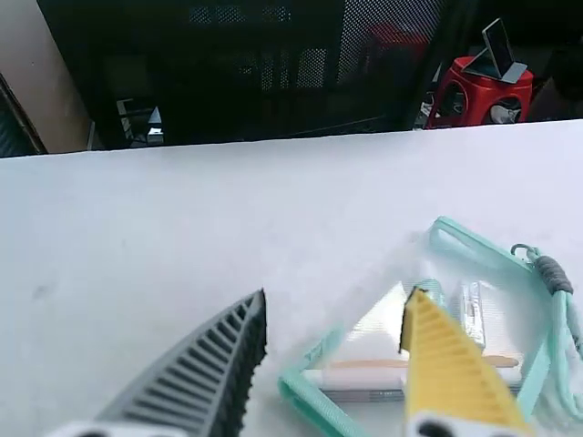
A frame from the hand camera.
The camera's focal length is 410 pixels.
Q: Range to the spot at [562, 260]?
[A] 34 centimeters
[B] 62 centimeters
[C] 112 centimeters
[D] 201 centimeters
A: A
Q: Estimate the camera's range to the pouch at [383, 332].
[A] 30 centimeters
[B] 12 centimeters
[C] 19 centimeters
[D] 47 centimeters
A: A
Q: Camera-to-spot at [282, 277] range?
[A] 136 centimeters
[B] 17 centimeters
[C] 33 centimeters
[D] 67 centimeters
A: C
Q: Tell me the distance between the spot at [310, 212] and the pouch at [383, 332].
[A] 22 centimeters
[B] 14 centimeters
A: B
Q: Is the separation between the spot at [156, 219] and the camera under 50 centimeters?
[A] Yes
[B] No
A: A
